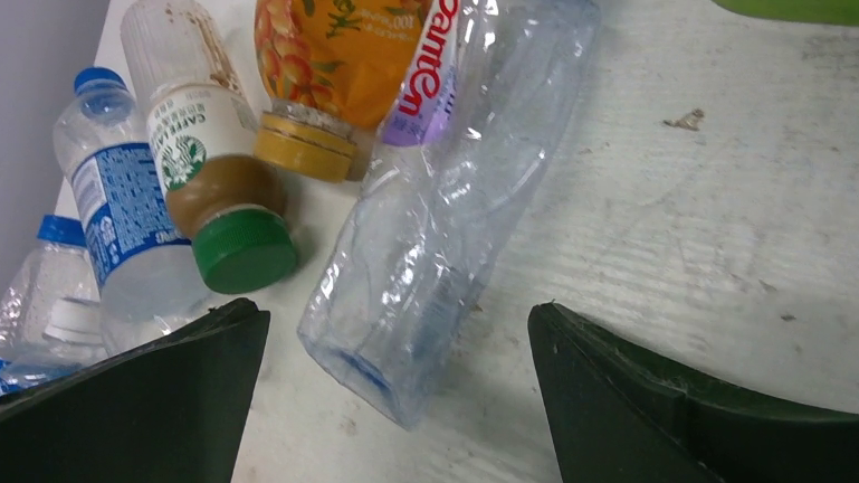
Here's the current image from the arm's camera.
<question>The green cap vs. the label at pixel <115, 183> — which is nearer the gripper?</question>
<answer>green cap</answer>
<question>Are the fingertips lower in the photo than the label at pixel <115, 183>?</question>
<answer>yes</answer>
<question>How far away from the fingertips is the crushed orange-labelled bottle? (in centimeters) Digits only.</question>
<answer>10.1</answer>
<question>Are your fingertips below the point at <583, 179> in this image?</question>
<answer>yes</answer>
